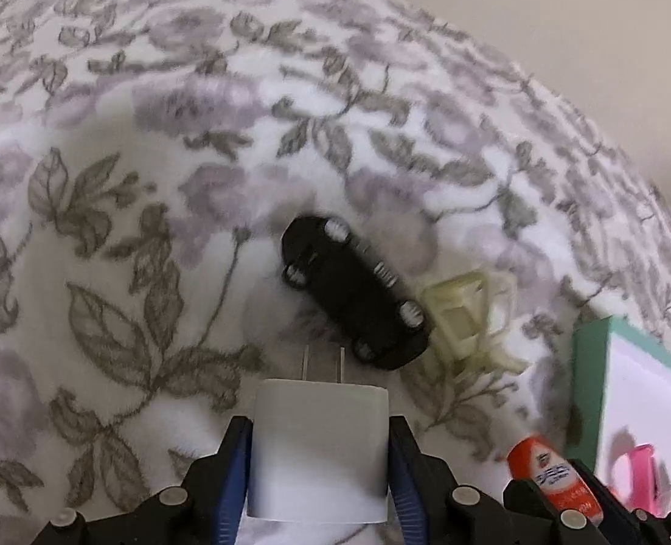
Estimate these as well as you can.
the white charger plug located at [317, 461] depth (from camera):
9.6 centimeters
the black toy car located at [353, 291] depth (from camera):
14.6 centimeters
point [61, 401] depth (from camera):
11.6 centimeters
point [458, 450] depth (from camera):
15.4 centimeters
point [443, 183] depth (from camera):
21.3 centimeters
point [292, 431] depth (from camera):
9.8 centimeters
